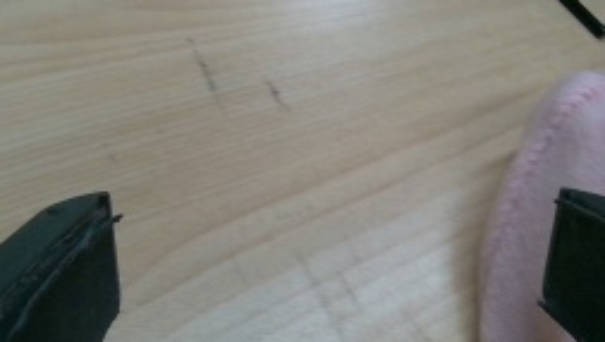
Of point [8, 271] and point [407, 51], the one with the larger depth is point [407, 51].
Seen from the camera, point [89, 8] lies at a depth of 8.2 in.
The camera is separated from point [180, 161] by 6.8 in.
